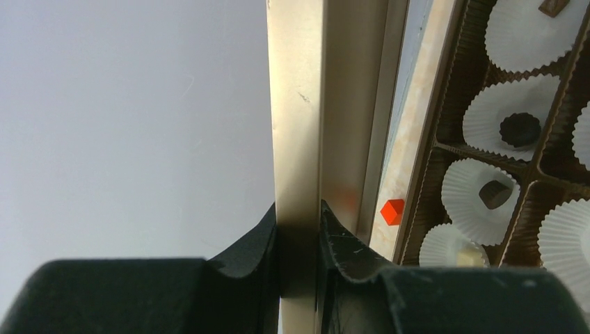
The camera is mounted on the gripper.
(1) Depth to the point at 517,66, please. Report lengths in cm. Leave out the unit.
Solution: 24.4
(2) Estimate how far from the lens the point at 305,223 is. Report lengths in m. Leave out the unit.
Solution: 0.104
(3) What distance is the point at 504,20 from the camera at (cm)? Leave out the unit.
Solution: 25.5
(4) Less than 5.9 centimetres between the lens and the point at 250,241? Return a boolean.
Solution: false
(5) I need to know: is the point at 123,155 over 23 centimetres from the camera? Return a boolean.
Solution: true
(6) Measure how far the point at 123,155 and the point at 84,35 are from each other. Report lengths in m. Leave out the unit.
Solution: 0.129
